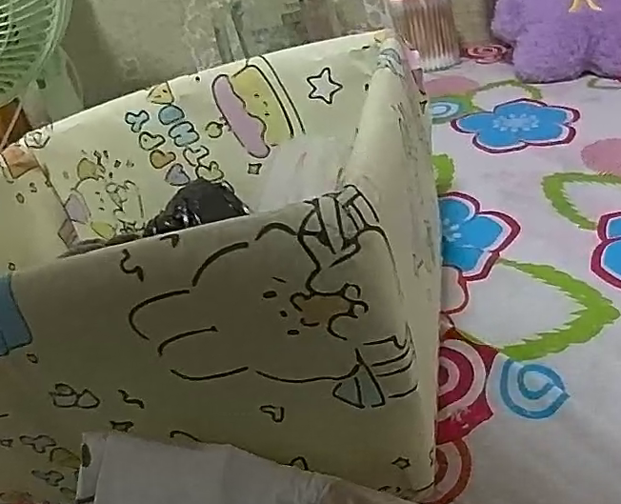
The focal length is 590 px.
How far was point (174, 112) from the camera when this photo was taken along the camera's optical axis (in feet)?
0.833

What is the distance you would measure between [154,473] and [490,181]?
243mm

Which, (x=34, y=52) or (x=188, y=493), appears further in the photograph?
(x=34, y=52)

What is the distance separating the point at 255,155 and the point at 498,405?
5.79 inches

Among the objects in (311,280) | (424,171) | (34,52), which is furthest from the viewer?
(34,52)

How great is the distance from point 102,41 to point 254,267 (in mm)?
618

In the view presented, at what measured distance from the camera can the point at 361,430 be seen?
13.3 cm

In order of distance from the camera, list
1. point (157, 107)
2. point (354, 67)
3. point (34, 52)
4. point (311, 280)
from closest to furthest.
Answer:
1. point (311, 280)
2. point (354, 67)
3. point (157, 107)
4. point (34, 52)

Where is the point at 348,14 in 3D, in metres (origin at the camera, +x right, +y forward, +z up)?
(0.033, 0.577, 0.249)

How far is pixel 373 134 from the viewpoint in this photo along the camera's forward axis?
13.1 centimetres

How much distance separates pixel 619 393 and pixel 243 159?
0.586 feet

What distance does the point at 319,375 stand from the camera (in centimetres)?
12.5

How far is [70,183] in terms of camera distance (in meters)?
0.279

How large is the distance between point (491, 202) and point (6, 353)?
23.2 cm

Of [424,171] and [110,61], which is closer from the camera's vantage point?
[424,171]

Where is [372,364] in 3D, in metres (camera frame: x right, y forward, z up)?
(0.013, 0.122, -0.024)

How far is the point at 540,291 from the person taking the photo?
0.219 metres

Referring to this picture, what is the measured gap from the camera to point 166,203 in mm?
275

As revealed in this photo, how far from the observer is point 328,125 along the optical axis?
24.3cm

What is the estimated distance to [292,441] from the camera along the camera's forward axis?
139 mm

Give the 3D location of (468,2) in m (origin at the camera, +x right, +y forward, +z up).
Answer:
(0.150, 0.545, 0.261)

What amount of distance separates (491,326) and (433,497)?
0.077m

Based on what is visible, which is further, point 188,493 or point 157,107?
point 157,107
